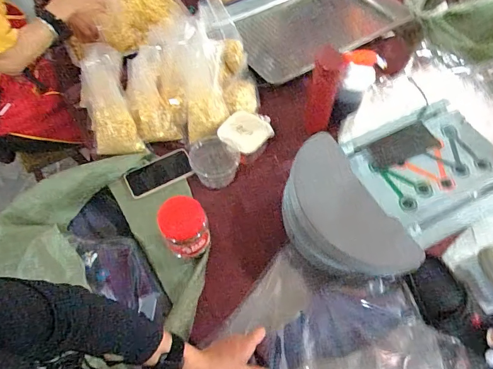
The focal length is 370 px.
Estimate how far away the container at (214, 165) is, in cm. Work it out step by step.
Edge pixels: (214, 135), (214, 189)
True span ≈ 12.7 cm
Apparent span = 189 - 135 = 54 px
Distance = focal length · true span / apparent span = 370 · 12.7 / 54 = 87.0 cm
